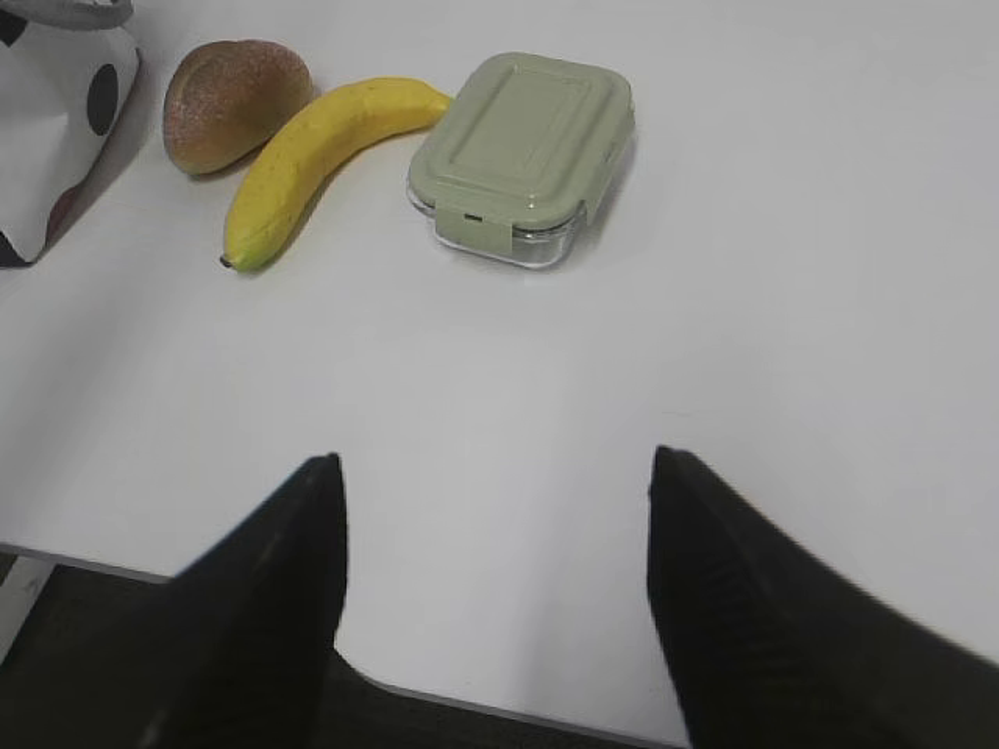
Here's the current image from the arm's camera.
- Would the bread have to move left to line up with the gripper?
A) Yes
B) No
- B) No
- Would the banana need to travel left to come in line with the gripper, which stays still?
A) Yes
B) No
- B) No
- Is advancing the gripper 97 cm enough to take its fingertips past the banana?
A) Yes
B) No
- A) Yes
